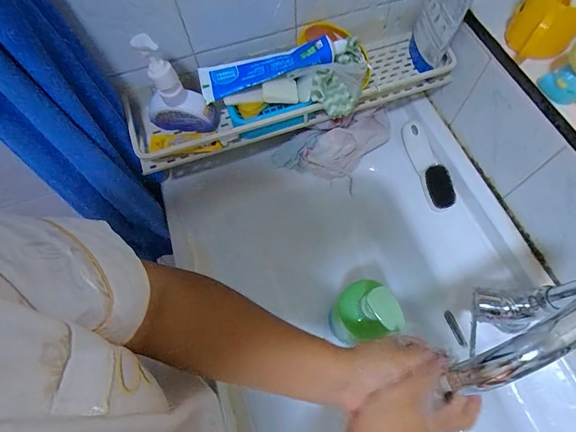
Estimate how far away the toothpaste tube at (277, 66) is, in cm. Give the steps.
Edges: (201, 87), (344, 48)
Actual size: about 20.4 cm
Apparent size = sqrt((344 - 201)^2 + (87 - 48)^2) = 148 px
Focal length: about 330 px
Distance from the camera = focal length * actual size / apparent size = 330 * 20.4 / 148 = 45.5 cm
